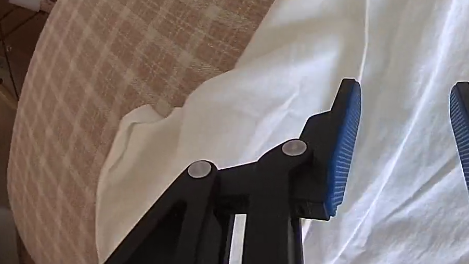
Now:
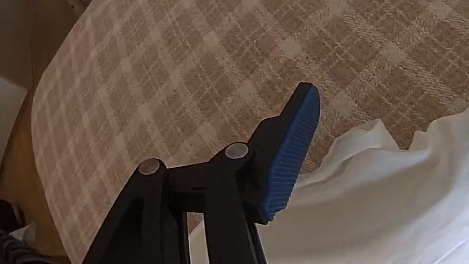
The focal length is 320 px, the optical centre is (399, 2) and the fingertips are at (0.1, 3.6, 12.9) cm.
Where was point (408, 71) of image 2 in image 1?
[195, 68]
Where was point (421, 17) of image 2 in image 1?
[201, 23]
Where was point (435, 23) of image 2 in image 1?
[210, 24]
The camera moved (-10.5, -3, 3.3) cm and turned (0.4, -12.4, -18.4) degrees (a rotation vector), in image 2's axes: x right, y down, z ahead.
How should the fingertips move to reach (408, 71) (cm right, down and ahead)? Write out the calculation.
In image 1: (195, 68)
Lens distortion: too large to triangulate
Depth ≈ 16.8 cm
Right of the camera = (x − centre x) × depth / focal length = (408 − 399) × 16.8 / 320 = 0.5 cm
Down from the camera = (y − centre y) × depth / focal length = (71 − 2) × 16.8 / 320 = 3.6 cm
From the fingertips = (right, down, depth) − fingertips = (0.5, 3.6, 16.8) − (0.1, 3.6, 12.9) = (0.4, 0.0, 3.9) cm
Would closing now pinch that exact spot? no
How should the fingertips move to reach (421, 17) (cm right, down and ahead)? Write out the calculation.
In image 1: (201, 23)
Lens distortion: too large to triangulate
Depth ≈ 18.4 cm
Right of the camera = (x − centre x) × depth / focal length = (421 − 399) × 18.4 / 320 = 1.3 cm
Down from the camera = (y − centre y) × depth / focal length = (17 − 2) × 18.4 / 320 = 0.9 cm
From the fingertips = (right, down, depth) − fingertips = (1.3, 0.9, 18.4) − (0.1, 3.6, 12.9) = (1.2, -2.7, 5.5) cm
Would closing now pinch that exact spot? no
